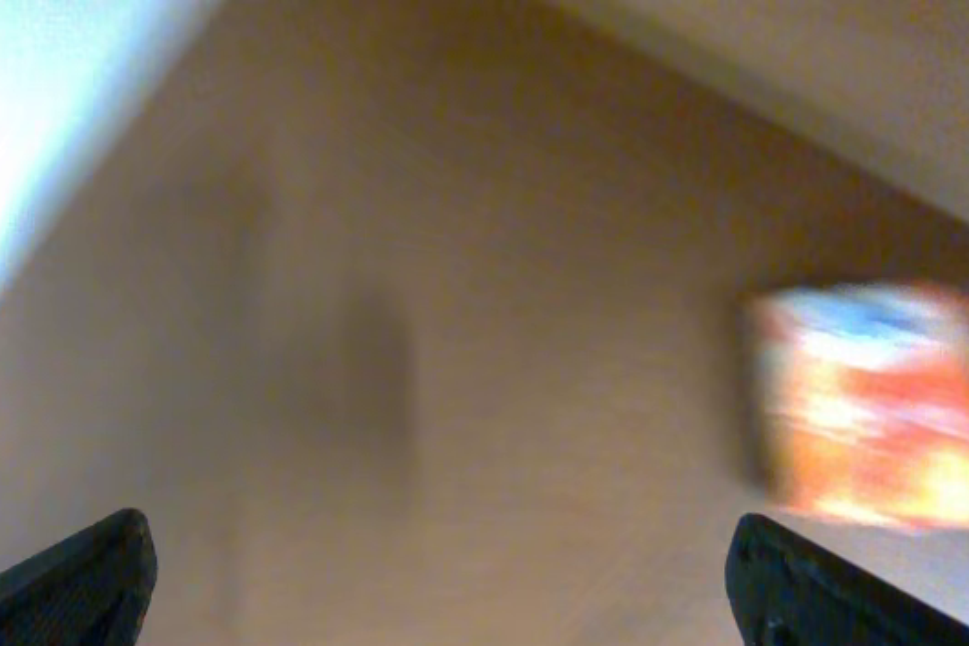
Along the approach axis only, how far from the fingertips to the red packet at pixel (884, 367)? 11.5 cm
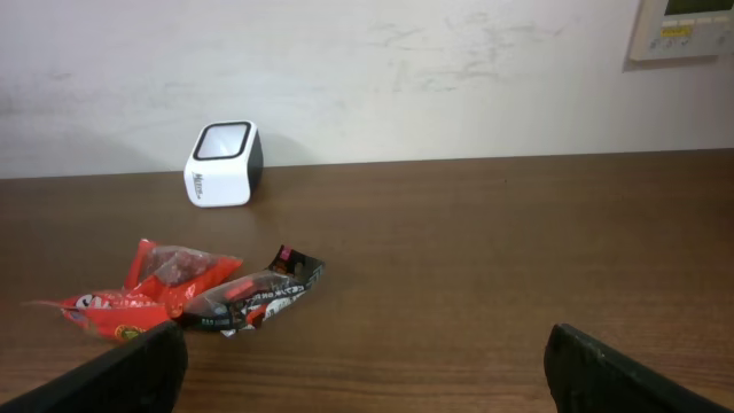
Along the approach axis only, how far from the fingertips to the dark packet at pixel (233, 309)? 17.4 cm
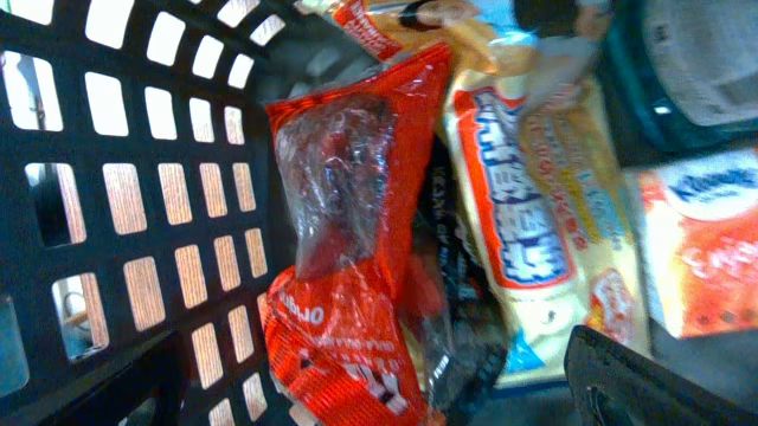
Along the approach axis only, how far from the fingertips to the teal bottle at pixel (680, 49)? 5.9 cm
